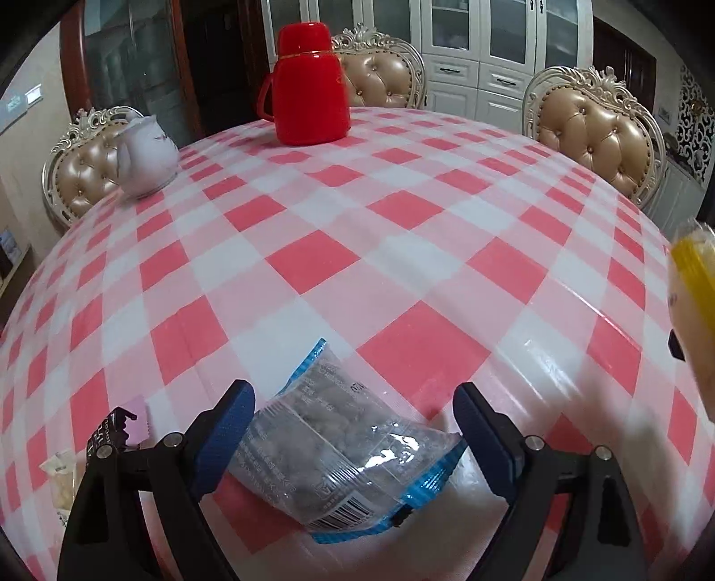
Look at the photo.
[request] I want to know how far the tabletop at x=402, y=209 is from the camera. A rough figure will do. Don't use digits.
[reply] twenty-four centimetres
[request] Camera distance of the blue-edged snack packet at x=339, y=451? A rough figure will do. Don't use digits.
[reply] nine centimetres
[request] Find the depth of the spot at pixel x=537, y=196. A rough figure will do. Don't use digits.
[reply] twenty-seven centimetres
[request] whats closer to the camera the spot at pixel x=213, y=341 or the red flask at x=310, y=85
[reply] the spot at pixel x=213, y=341
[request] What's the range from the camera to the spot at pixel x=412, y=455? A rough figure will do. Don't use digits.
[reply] nine centimetres
